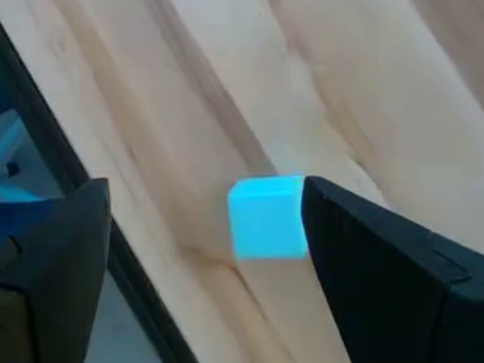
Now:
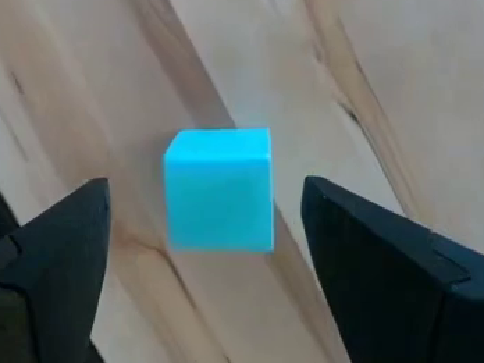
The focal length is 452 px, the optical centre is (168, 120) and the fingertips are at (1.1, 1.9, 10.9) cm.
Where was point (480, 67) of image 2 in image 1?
[445, 126]
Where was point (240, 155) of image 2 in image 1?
[280, 192]
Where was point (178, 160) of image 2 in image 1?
[238, 197]
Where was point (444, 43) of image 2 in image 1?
[416, 110]
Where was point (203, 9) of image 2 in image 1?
[252, 97]
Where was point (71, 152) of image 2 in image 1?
[168, 198]
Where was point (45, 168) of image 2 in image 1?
[151, 211]
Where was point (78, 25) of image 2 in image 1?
[170, 114]
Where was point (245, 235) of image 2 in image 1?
[286, 247]
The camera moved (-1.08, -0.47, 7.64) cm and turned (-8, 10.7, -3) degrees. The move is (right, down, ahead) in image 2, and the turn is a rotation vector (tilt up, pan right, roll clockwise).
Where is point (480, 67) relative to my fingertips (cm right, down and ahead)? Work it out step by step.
In image 1: (445, 126)
Lens distortion: small
With the camera's turn undone = (445, 126) rotated by (8, -10.7, 3) degrees = (342, 76)
Parallax in x = 342 - 480 = -138 px
Pixels from centre = 342 - 168 = 174 px
Depth = (focal length * move right - pixels from centre * move ahead) / parallax = (452 * (-1.08) - 174 * 7.64) / (-138) = (-488.16 - 1329.36) / (-138) = -1817.52 / (-138) = 13.2 cm
Right of the camera = (x - centre x) * depth / focal length = (480 - 168) * 13.2 / 452 = 9.1 cm
Down from the camera = (y - centre y) * depth / focal length = (67 - 120) * 13.2 / 452 = -1.5 cm
From the fingertips = (right, down, depth) - fingertips = (9.1, -1.5, 13.2) - (1.1, 1.9, 10.9) = (8.0, -3.4, 2.3) cm
Would the fingertips close on that exact spot? no
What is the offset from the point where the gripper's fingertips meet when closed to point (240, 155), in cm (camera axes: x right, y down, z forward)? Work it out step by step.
In image 1: (280, 192)
Lens distortion: small
With the camera's turn undone = (280, 192) rotated by (8, -10.7, 3) degrees = (190, 130)
Parallax in x = 190 - 240 = -50 px
Pixels from centre = 190 - 168 = 22 px
Depth = (focal length * move right - pixels from centre * move ahead) / parallax = (452 * (-1.08) - 22 * 7.64) / (-50) = (-488.16 - 168.08) / (-50) = -656.24 / (-50) = 13.1 cm
Right of the camera = (x - centre x) * depth / focal length = (240 - 168) * 13.1 / 452 = 2.1 cm
Down from the camera = (y - centre y) * depth / focal length = (155 - 120) * 13.1 / 452 = 1.0 cm
From the fingertips = (right, down, depth) - fingertips = (2.1, 1.0, 13.1) - (1.1, 1.9, 10.9) = (1.0, -0.9, 2.2) cm
Would the fingertips close on that exact spot? no
